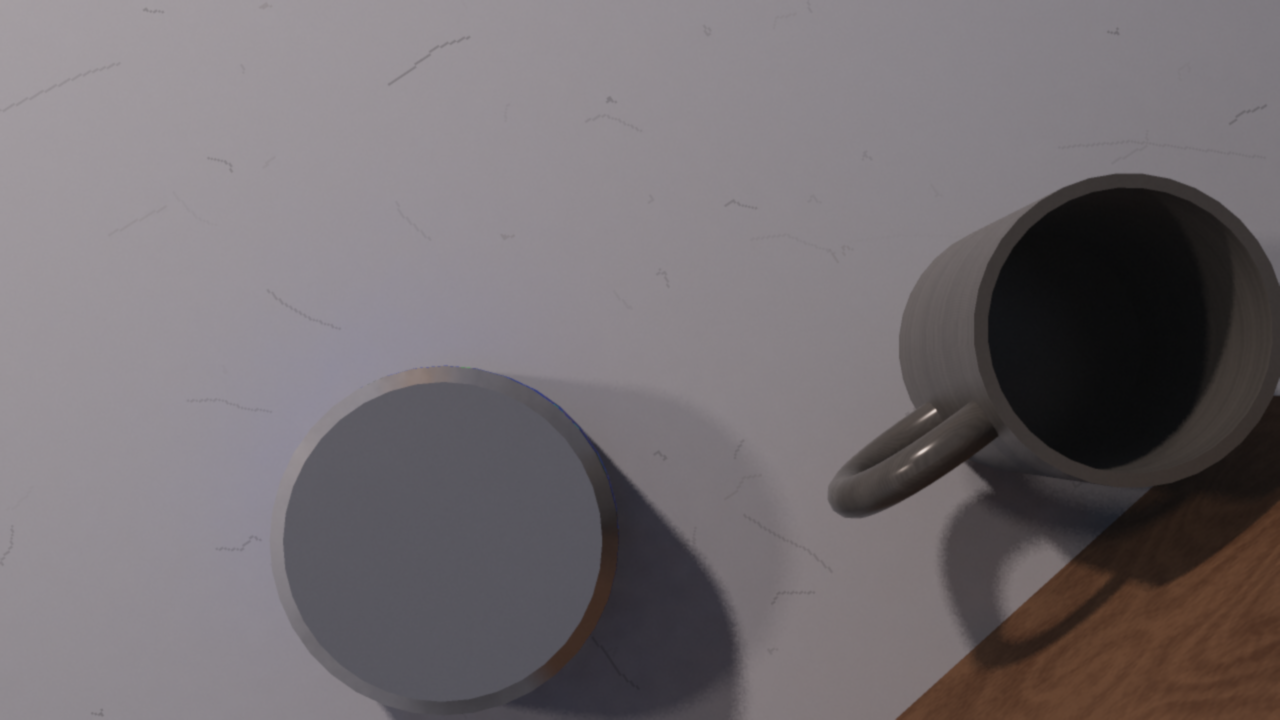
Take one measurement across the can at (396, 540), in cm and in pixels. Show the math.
Actual span ≈ 8.4 cm
Opposite edges: (270, 540), (618, 540)
Span in the image = 618 - 270 = 348 px
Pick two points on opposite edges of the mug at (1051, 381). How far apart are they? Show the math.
Actual span ≈ 5.8 cm
Opposite edges: (1032, 203), (1062, 478)
Span in the image = sqrt((1062 - 1032)^2 + (478 - 203)^2) = 277 px
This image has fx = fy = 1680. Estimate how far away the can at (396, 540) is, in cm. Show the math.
Distance from the camera = focal length * actual span / span in the image = 1680 * 8.4 / 348 = 40.6 cm
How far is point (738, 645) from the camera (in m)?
0.442
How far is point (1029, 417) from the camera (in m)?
0.441
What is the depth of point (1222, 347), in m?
0.383
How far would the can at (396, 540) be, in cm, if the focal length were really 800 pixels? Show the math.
Distance from the camera = focal length * actual span / span in the image = 800 * 8.4 / 348 = 19.3 cm
